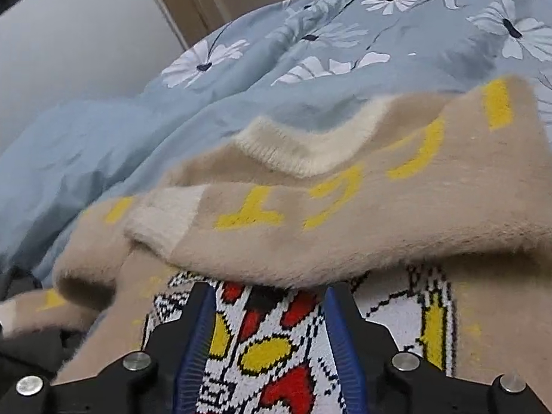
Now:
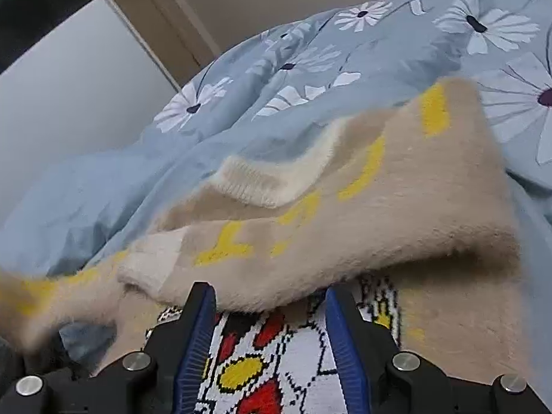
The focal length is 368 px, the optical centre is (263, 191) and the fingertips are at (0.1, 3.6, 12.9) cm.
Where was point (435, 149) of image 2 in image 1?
[500, 142]
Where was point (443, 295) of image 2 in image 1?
[499, 292]
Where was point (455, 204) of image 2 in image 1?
[523, 201]
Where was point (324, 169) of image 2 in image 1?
[363, 146]
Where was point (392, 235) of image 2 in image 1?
[459, 223]
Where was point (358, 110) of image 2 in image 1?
[403, 90]
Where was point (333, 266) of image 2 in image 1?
[391, 248]
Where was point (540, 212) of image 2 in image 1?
out of view
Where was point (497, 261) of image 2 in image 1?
out of view
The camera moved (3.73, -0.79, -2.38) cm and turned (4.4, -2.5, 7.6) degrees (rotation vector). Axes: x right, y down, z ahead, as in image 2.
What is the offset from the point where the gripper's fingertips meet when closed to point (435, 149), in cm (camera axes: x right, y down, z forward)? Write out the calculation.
Match in image 1: (500, 142)
Lens distortion: too large to triangulate
Depth ≈ 19.6 cm
Right of the camera ≈ 10.0 cm
Down from the camera ≈ -2.4 cm
Offset = (right, down, depth) - fingertips = (10.0, -2.4, 19.6) - (0.1, 3.6, 12.9) = (9.9, -6.0, 6.7) cm
Between the fingers? no
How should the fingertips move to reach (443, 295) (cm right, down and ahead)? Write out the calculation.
Match in image 1: (499, 292)
Lens distortion: too large to triangulate
Depth ≈ 16.0 cm
Right of the camera ≈ 8.9 cm
Down from the camera ≈ 5.1 cm
Offset = (right, down, depth) - fingertips = (8.9, 5.1, 16.0) - (0.1, 3.6, 12.9) = (8.8, 1.5, 3.1) cm
Between the fingers? no
